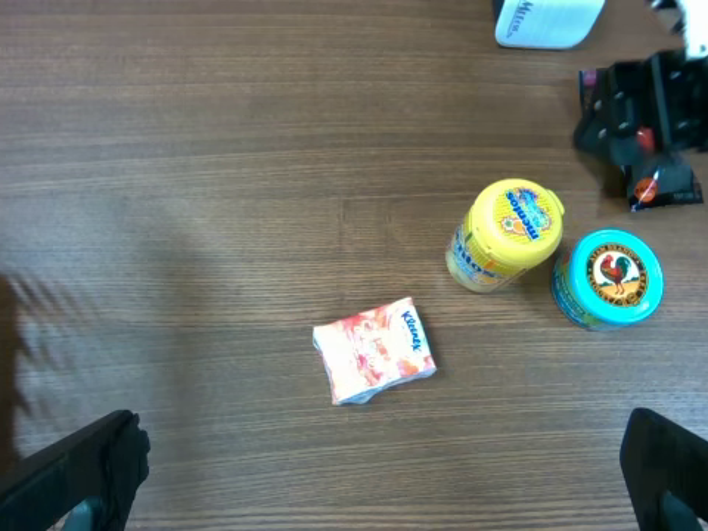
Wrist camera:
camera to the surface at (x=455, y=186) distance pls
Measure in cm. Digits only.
39
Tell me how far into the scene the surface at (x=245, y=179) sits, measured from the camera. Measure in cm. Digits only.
38
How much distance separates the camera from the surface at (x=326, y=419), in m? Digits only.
0.33
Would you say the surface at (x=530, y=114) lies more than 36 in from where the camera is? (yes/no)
No.
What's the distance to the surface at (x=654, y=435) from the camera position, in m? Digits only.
0.08
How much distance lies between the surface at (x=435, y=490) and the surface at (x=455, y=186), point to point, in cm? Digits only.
23
